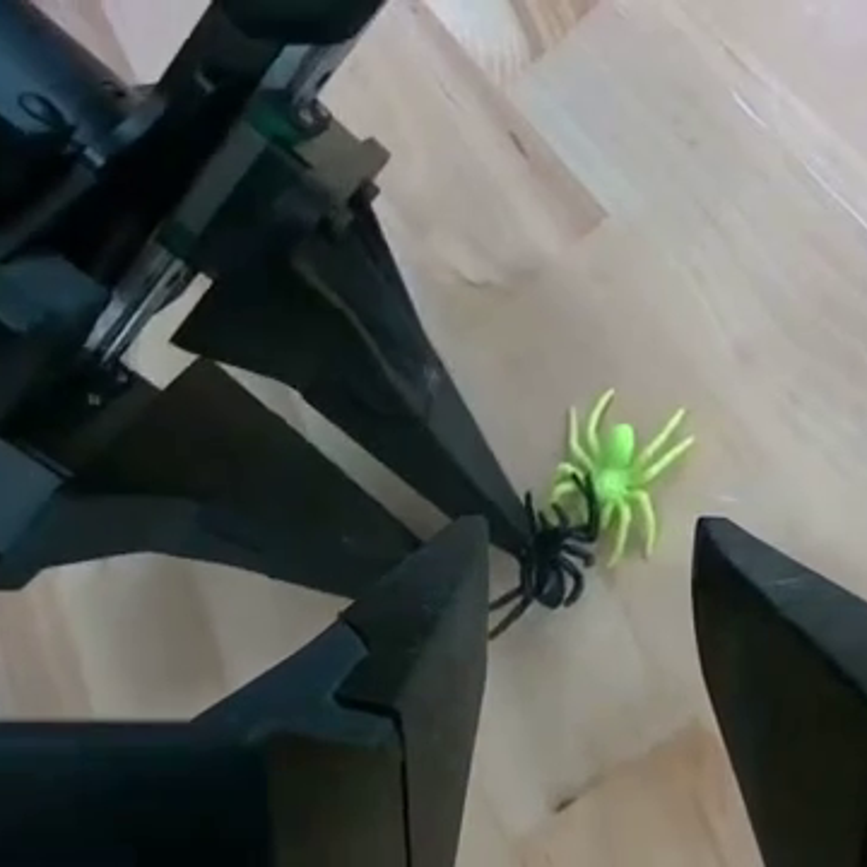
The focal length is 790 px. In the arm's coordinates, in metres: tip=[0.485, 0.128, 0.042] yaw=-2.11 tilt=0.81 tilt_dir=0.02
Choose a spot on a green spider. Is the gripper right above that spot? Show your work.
Green spider: pixel (620, 470)
Going straight down, the gripper lands at: (695, 588)
Error right in the image ~ -0.012 m
Error up in the image ~ 0.023 m
Image right, in the arm's axes = (cos(yaw), sin(yaw)) = (cos(-2.11), sin(-2.11)) = (-0.513, -0.858)
Image up, in the arm's axes = (-sin(yaw), cos(yaw)) = (0.858, -0.513)
Move = error right * image right + error up * image up = -0.012 * (-0.513, -0.858) + 0.023 * (0.858, -0.513) = (0.026, -0.002) m
New position = tip + move = (0.485, 0.128) + (0.026, -0.002) = (0.511, 0.126) m
Length of the move = sqrt(0.026**2 + (-0.002)**2) = 0.026 m
Lined up (within 0.02 m)? 0.026 >= 0.02, so no
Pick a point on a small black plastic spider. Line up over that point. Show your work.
Small black plastic spider: pixel (555, 552)
Going straight down, the gripper lands at: (695, 588)
Error right in the image ~ -0.025 m
Error up in the image ~ 0.007 m
Image right, in the arm's axes = (cos(yaw), sin(yaw)) = (cos(-2.11), sin(-2.11)) = (-0.513, -0.858)
Image up, in the arm's axes = (-sin(yaw), cos(yaw)) = (0.858, -0.513)
Move = error right * image right + error up * image up = -0.025 * (-0.513, -0.858) + 0.007 * (0.858, -0.513) = (0.019, 0.018) m
New position = tip + move = (0.485, 0.128) + (0.019, 0.018) = (0.504, 0.146) m
Length of the move = sqrt(0.019**2 + 0.018**2) = 0.026 m
Lined up before the move (within 0.02 m)? 0.026 >= 0.02, so no
